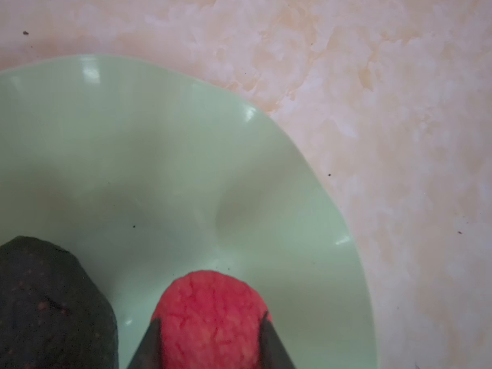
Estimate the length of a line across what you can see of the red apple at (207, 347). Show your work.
True size ≈ 3.0 cm
Endpoints: (161, 347), (259, 347)
Size in the image = 259 − 161 = 98 px
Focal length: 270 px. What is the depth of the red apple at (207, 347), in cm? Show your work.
Depth = focal length × true size ÷ size in the image = 270 × 3.0 ÷ 98 = 8.3 cm
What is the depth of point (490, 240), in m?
0.242
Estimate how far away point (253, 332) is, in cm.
8.4
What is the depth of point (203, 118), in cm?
12.6
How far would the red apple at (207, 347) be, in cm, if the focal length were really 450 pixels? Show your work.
Depth = focal length × true size ÷ size in the image = 450 × 3.0 ÷ 98 = 13.8 cm
